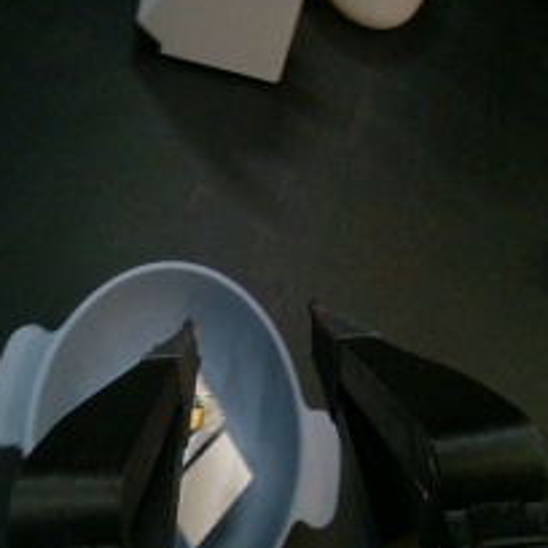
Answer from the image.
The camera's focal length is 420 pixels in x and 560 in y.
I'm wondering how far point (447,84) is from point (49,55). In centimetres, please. ~32.3 centimetres
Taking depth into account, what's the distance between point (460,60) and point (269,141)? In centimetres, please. approx 20.3 centimetres
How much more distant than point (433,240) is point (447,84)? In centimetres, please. Point (447,84) sits 5.7 centimetres further back.
